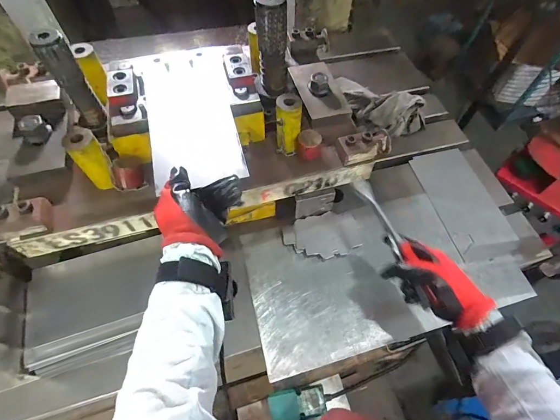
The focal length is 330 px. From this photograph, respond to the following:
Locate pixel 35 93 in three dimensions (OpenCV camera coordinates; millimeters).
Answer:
(-408, -196, 591)

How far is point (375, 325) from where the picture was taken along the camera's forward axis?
0.555 meters

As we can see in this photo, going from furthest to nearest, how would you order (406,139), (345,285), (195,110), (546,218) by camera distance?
(546,218) > (406,139) > (345,285) > (195,110)

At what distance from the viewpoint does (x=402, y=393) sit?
4.631 feet

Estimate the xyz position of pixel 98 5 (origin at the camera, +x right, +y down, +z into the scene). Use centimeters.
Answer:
(-81.8, -92.9, 157.0)

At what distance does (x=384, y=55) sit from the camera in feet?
3.161

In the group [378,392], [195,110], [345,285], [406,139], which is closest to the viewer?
[195,110]

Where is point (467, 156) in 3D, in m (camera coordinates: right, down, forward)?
(0.440, -0.126, 0.741)

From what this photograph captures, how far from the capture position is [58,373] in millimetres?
526

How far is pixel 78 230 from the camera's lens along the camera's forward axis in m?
0.519

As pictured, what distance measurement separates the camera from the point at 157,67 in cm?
56.6

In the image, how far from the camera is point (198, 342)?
12.44 inches

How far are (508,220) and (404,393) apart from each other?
1.035m

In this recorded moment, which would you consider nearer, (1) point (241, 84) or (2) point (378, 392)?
(1) point (241, 84)

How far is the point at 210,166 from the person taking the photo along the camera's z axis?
0.464 meters

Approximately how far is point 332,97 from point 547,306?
1.682m

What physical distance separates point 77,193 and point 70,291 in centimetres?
14.9

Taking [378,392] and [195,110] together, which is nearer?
[195,110]

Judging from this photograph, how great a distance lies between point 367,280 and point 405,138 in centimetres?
39.9

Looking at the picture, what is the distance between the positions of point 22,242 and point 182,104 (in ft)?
1.002

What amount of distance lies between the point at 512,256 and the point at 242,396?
0.946 meters

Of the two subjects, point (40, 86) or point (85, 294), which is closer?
point (85, 294)

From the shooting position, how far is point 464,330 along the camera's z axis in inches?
15.51
